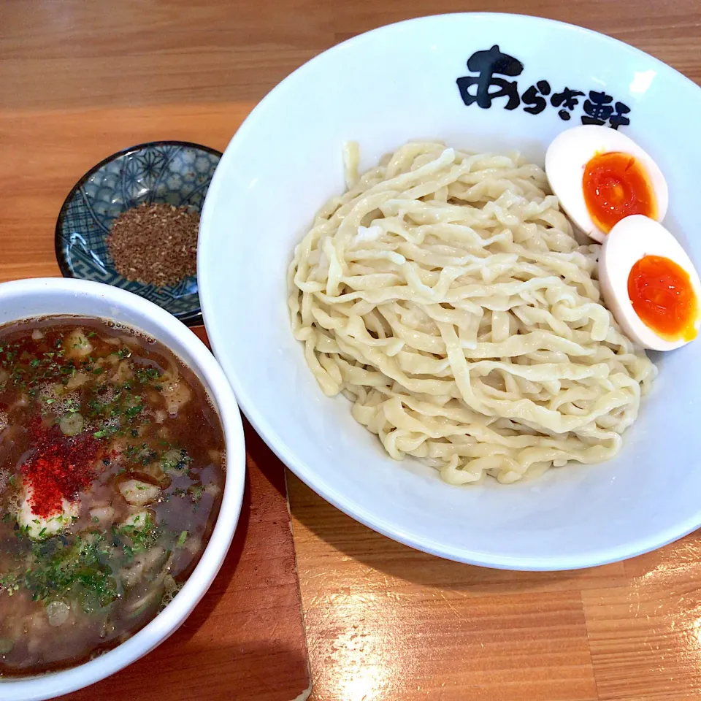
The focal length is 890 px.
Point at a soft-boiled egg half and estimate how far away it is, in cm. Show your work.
Pixel: (604, 179)
Opposite edges: (548, 148), (665, 212)
Size in the image = √((665 − 548)² + (212 − 148)²) = 133 px
Real size ≈ 5.5 cm
Depth = focal length × real size ÷ size in the image = 890 × 5.5 ÷ 133 = 36.8 cm
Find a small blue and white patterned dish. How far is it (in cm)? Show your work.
Pixel: (128, 192)
Opposite edges: (95, 280), (175, 141)
Size in the image = √((175 − 95)² + (280 − 141)²) = 160 px
Real size ≈ 7.0 cm
Depth = focal length × real size ÷ size in the image = 890 × 7.0 ÷ 160 = 38.9 cm
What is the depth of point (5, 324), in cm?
30.2
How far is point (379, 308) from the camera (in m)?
0.352
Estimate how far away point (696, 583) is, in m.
0.337
